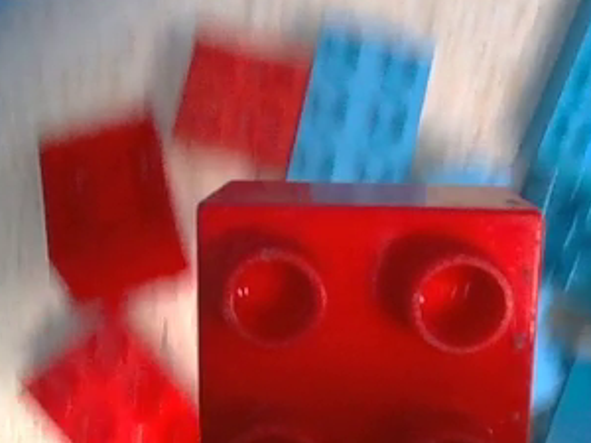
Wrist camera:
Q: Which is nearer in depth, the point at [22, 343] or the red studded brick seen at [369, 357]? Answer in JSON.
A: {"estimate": "red studded brick seen at [369, 357]"}
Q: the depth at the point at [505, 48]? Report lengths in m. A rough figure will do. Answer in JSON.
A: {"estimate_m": 0.23}
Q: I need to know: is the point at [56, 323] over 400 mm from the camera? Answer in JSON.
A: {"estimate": false}
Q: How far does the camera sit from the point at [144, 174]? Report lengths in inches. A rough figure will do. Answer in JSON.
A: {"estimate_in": 8}
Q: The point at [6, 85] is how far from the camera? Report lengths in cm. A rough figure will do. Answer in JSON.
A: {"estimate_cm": 22}
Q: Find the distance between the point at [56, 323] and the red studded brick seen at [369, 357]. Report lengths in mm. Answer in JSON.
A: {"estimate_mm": 163}
